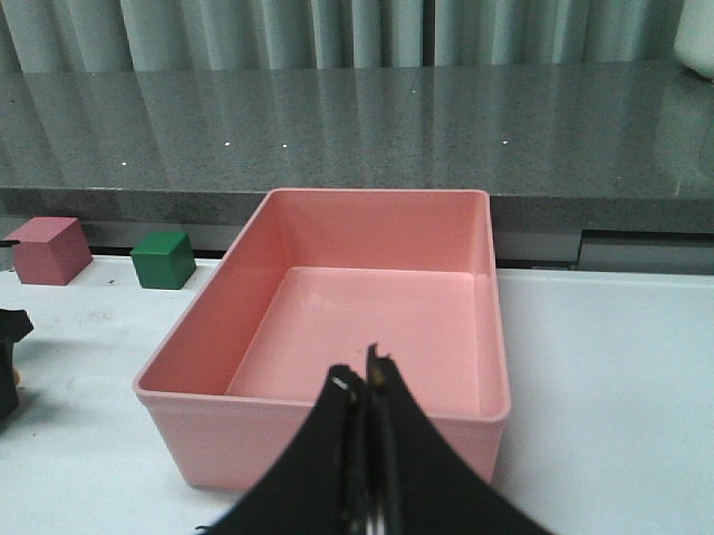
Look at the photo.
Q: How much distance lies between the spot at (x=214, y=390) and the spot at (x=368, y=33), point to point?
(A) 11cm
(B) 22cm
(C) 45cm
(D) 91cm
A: D
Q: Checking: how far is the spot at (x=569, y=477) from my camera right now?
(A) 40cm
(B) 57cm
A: A
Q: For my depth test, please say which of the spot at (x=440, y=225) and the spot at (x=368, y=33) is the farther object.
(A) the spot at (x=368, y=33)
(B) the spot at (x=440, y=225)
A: A
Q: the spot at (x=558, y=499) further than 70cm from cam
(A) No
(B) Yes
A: A
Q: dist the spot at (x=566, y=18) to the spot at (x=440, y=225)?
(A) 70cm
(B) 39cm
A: A
